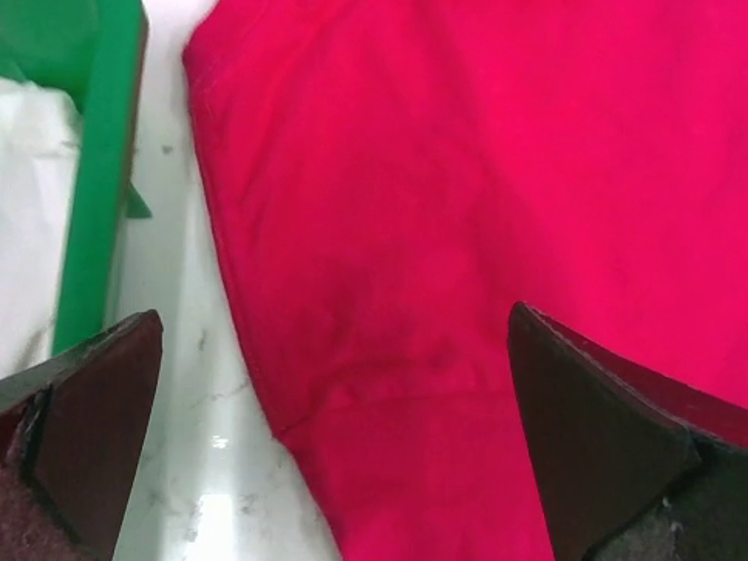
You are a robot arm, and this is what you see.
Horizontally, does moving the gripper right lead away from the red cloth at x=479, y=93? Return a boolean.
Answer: False
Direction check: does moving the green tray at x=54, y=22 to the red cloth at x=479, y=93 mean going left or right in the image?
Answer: right
